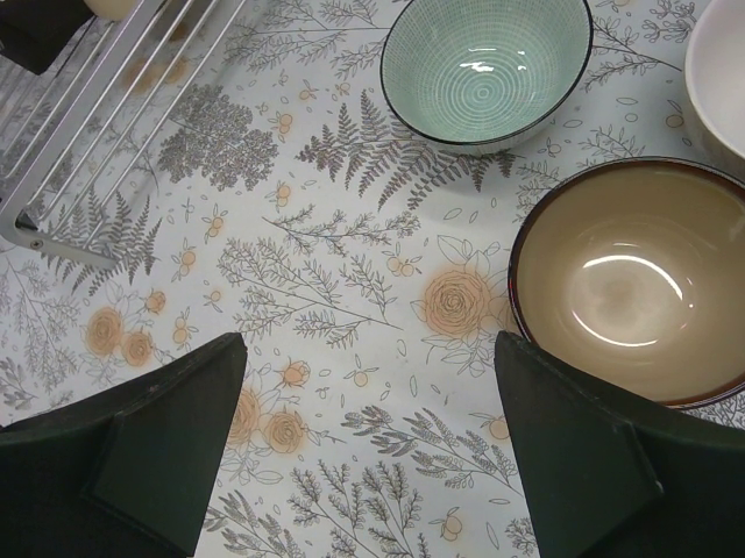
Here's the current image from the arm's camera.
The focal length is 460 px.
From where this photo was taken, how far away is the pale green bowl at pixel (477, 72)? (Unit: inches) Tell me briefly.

About 11.3 in.

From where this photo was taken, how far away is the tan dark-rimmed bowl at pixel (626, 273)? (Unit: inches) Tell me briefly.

About 9.6 in.

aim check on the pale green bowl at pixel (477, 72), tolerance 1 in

No

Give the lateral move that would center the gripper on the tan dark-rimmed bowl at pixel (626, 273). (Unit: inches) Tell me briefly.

Estimate: 5.4 in right.

